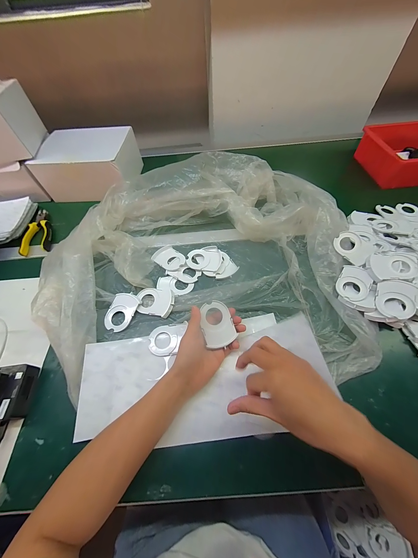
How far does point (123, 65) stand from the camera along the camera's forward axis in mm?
1199

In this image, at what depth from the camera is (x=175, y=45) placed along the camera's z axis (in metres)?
1.142

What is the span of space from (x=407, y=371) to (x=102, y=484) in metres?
0.461

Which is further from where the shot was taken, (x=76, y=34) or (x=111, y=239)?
(x=76, y=34)

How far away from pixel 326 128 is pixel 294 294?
105.0 cm

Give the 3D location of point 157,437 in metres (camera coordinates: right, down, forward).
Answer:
(-0.072, 0.223, 0.290)

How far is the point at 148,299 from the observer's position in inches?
16.65

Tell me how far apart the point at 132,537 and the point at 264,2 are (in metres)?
1.495

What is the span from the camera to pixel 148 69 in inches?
48.16

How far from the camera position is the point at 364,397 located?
1.054 feet

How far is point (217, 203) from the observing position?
1.608 ft

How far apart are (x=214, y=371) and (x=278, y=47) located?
46.60 inches

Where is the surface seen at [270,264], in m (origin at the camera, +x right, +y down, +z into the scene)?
(0.140, -0.033, 0.465)

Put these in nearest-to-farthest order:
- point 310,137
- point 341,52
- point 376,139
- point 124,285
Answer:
point 124,285
point 376,139
point 341,52
point 310,137

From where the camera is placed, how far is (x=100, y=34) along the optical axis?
1.095 meters

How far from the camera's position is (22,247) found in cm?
51.2

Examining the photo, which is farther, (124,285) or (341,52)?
(341,52)

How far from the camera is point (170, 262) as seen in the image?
0.471m

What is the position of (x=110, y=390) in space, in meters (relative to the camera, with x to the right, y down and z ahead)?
(-0.162, 0.183, 0.338)

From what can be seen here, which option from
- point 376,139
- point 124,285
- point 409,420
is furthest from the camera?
point 376,139

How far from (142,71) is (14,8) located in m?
0.634

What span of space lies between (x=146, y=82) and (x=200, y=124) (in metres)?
0.390

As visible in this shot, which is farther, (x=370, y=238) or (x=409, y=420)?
(x=370, y=238)
